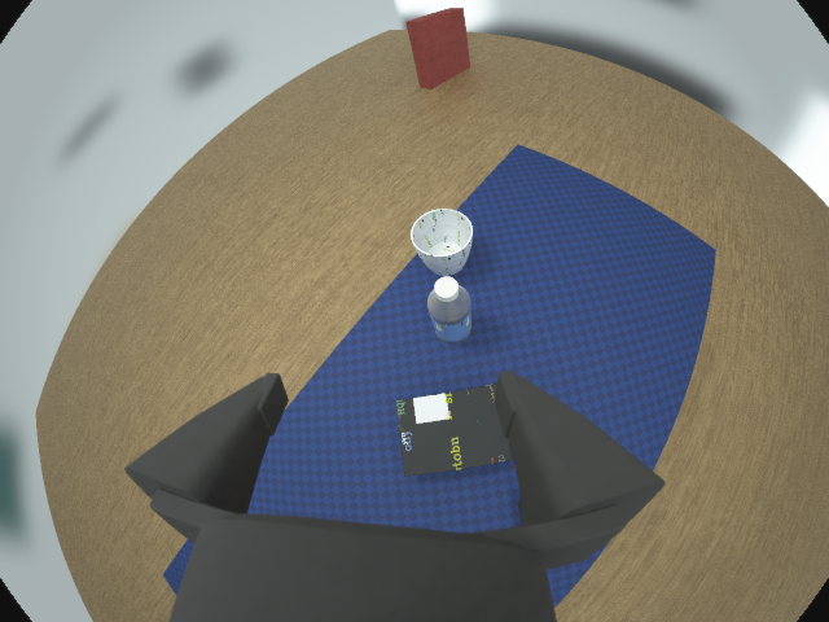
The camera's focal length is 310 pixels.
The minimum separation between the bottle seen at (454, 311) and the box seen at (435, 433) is 8.2 centimeters.
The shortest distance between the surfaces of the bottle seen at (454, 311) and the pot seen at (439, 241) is 5.6 centimeters.
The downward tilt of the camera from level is 63°.
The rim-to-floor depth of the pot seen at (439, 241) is 7.6 centimeters.
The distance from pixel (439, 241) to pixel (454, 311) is 21.8 centimeters.
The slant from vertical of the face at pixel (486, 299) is 90°.
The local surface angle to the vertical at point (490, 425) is 90°.
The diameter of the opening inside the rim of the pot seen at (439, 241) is 9.7 centimeters.
